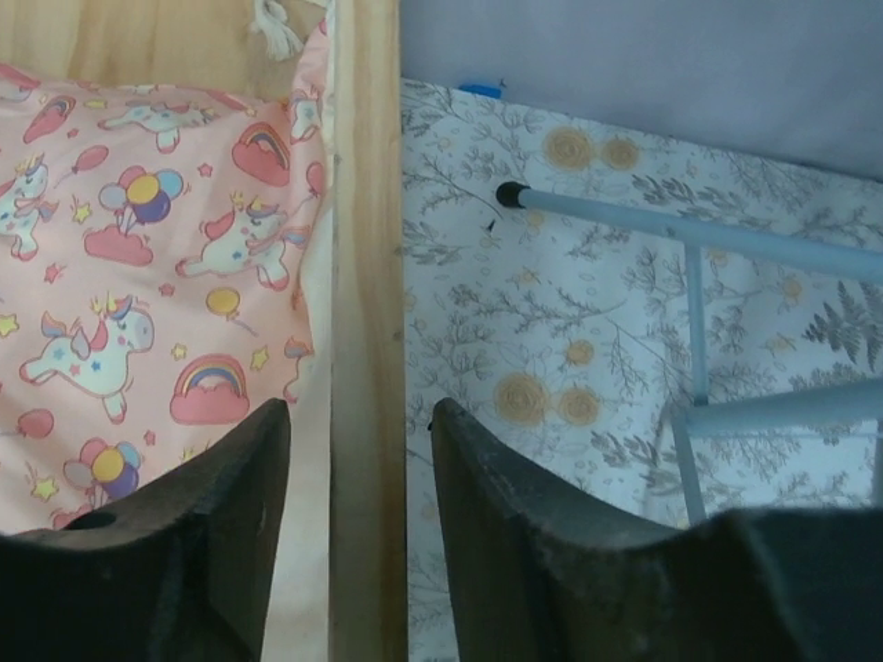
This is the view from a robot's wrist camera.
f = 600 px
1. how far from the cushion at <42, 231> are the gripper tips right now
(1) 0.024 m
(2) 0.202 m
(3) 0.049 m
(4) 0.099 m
2
